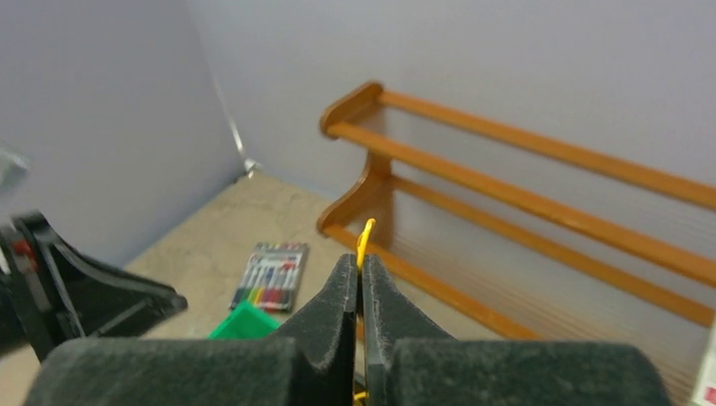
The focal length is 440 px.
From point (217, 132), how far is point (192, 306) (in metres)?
0.389

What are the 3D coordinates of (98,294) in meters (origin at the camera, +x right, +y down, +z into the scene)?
(-0.178, 0.063, 0.298)

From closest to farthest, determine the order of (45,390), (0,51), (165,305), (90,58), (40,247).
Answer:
(45,390) < (40,247) < (165,305) < (0,51) < (90,58)

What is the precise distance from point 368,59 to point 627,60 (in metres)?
0.315

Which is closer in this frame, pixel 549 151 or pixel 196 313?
pixel 549 151

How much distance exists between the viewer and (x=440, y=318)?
2.083ft

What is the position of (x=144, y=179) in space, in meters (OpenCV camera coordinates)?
(-0.406, -0.044, 0.834)

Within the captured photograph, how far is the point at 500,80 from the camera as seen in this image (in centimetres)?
49.9

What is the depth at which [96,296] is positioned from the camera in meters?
0.298

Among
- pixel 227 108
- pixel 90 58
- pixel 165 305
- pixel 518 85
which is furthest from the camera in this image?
pixel 227 108

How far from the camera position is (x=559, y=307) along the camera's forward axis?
58.4 centimetres

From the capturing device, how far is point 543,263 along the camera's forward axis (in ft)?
1.838

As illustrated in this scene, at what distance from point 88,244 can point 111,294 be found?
1.884ft

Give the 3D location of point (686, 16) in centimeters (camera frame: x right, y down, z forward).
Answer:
(27.5, -15.6, 36.1)

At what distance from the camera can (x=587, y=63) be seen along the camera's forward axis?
0.431 metres

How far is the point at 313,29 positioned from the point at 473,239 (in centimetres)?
38.0

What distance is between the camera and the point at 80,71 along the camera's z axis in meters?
0.691

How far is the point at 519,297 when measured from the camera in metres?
0.618

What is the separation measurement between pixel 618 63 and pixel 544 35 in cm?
7.5

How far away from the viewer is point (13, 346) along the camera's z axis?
26.8 cm

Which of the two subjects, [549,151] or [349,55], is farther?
[349,55]

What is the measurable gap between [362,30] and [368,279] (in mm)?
526

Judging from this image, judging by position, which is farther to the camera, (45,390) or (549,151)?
(549,151)
